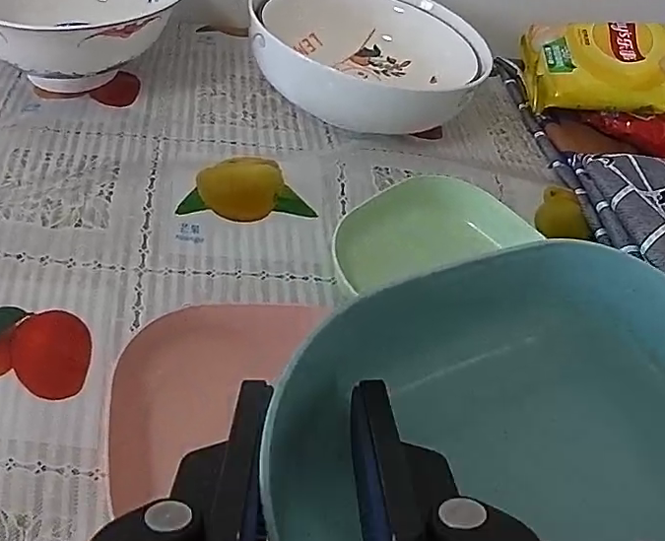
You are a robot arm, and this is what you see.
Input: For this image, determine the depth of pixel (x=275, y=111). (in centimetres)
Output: 45 cm
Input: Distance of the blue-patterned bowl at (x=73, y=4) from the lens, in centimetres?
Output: 45 cm
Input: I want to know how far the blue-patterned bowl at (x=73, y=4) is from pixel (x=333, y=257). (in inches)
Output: 13 in
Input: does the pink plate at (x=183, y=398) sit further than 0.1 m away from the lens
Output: Yes
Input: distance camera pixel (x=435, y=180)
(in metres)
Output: 0.40 m
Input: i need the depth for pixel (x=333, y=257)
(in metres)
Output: 0.34 m
